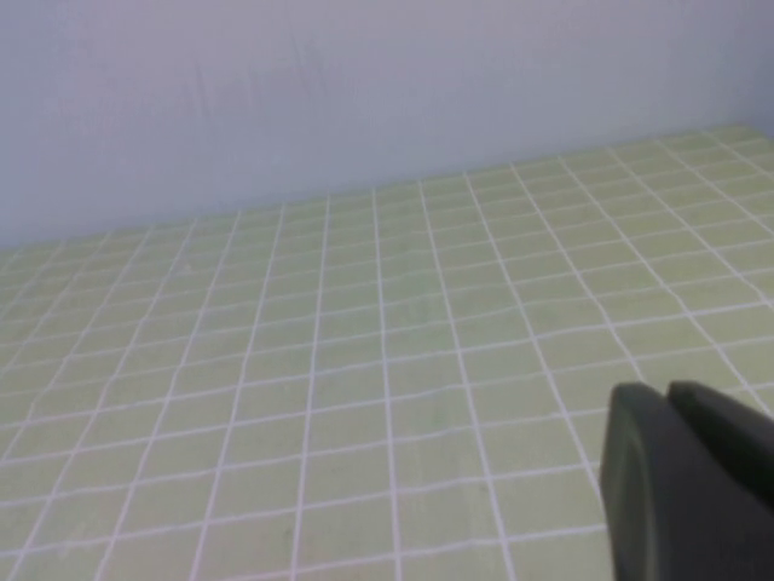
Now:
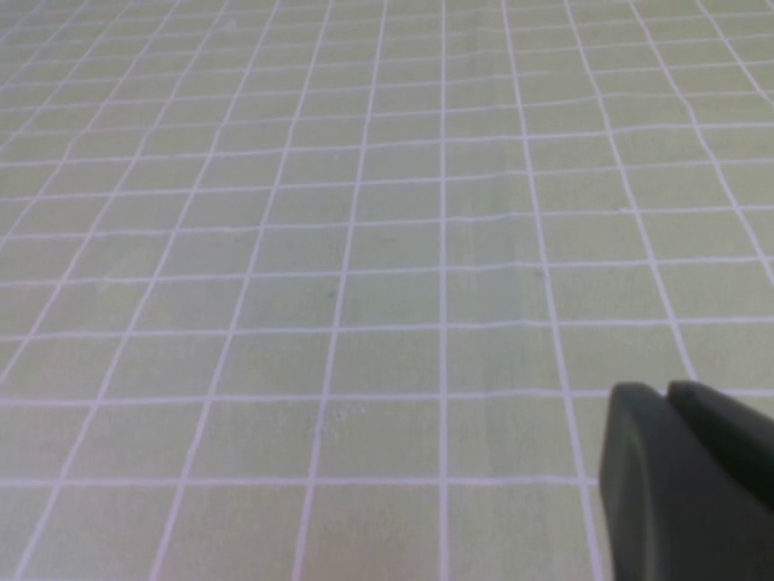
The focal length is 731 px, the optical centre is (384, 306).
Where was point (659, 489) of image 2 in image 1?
on the gripper
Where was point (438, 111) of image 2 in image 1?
[378, 333]
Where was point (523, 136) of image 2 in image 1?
[457, 350]
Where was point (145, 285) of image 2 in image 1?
[105, 545]
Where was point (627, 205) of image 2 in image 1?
[557, 409]
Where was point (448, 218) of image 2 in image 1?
[394, 439]
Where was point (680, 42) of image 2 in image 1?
[587, 247]
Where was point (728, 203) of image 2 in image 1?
hidden
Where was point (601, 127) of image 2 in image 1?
[526, 334]
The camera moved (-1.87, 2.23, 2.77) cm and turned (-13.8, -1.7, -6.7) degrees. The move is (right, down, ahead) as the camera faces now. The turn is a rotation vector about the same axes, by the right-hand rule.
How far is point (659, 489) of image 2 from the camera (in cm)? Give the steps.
In image 1: it moves with the camera, so can't triangulate
Depth ≈ 7.9 cm
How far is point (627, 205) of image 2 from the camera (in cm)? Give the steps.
In image 1: (557, 409)
Lens distortion: small
With the camera's turn undone = (557, 409) rotated by (13.8, 1.7, 6.7) degrees = (576, 253)
Shift in x = 576 - 627 = -51 px
Pixels from centre = 576 - 384 = 192 px
Depth = (focal length · move right - pixels from centre · move ahead) / shift = (731 · (-1.87) - 192 · 2.77) / (-51) = (-1366.97 - 531.84) / (-51) = -1898.81 / (-51) = 37.2 cm
